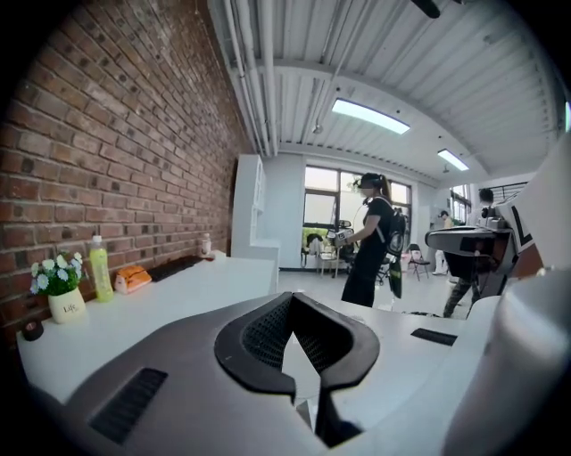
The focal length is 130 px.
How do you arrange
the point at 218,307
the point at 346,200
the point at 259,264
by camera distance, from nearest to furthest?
the point at 218,307 → the point at 259,264 → the point at 346,200

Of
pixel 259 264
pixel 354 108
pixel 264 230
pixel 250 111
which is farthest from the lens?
pixel 264 230

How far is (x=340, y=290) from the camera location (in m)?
2.02

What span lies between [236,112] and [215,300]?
77.63 inches

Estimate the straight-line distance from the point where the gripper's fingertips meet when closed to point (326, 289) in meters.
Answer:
2.27

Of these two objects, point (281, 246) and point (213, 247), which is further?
point (281, 246)

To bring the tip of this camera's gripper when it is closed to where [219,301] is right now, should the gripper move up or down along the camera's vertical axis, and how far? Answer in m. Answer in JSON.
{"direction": "down", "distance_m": 0.228}

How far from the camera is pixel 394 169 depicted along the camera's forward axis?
286.3 centimetres

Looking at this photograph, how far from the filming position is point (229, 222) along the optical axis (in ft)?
5.47

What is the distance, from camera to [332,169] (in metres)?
3.23

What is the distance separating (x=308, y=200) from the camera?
10.559 feet

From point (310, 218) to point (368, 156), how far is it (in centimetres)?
217.9

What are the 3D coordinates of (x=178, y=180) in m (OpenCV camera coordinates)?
(-0.686, -0.294, 0.686)

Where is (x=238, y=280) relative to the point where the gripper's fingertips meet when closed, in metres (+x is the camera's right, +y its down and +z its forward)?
(-0.261, 0.224, 0.528)

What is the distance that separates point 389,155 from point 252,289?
12.550 feet

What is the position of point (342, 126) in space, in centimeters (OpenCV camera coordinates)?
(98.9, -183.9, 203.7)

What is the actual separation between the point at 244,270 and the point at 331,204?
9.628 feet

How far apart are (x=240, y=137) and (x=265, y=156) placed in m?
1.15

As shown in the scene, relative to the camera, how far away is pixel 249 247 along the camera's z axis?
157.4 centimetres

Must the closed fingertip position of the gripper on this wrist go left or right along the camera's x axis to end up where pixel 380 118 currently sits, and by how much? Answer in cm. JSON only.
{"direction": "right", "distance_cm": 119.6}

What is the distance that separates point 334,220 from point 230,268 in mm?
2909

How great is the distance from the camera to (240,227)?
1565 millimetres

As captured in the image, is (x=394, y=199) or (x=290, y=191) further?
(x=394, y=199)

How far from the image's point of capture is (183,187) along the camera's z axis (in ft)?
2.43

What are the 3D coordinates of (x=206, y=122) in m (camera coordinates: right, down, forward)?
(-0.655, -0.842, 0.820)

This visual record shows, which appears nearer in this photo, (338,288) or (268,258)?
(268,258)

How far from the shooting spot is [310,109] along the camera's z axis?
1.74m
